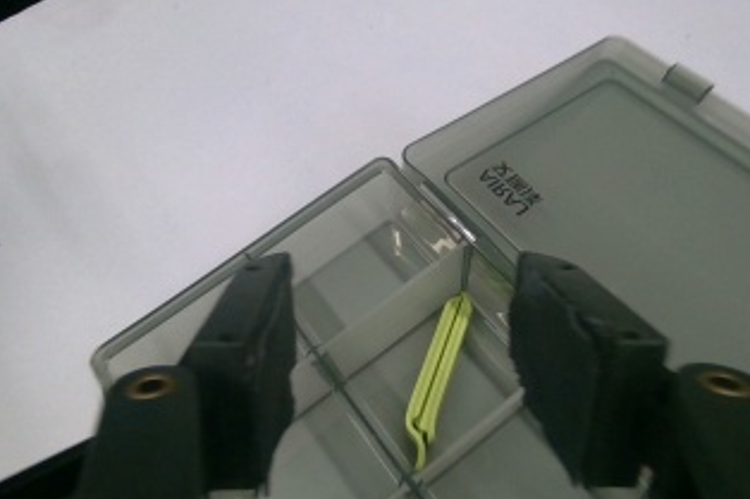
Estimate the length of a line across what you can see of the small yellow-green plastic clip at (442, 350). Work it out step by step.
Real span ≈ 5.8 cm
Edge pixels: (414, 443), (459, 295)
Span in the image = √((459 − 414)² + (443 − 295)²) = 155 px
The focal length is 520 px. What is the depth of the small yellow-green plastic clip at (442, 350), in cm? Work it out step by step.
Distance from the camera = focal length × real span / span in the image = 520 × 5.8 / 155 = 19.5 cm
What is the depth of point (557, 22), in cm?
27.4
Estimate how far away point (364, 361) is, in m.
0.20
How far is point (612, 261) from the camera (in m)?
0.21
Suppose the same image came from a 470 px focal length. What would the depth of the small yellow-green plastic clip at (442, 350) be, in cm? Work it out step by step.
Distance from the camera = focal length × real span / span in the image = 470 × 5.8 / 155 = 17.6 cm
